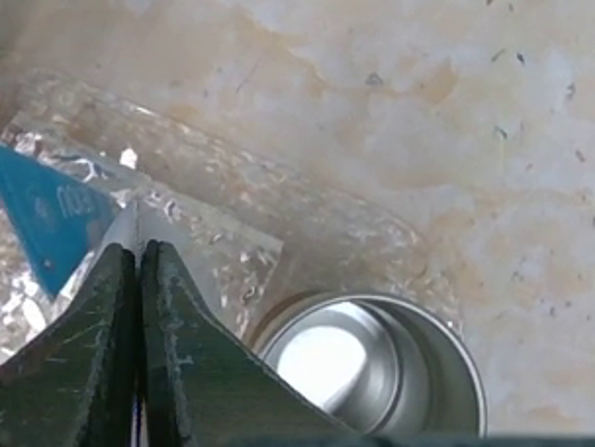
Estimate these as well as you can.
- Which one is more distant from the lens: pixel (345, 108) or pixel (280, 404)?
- Pixel (345, 108).
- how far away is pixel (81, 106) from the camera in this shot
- About 35.5 cm.
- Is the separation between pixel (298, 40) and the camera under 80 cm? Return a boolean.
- True
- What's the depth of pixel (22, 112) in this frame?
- About 35.0 cm.
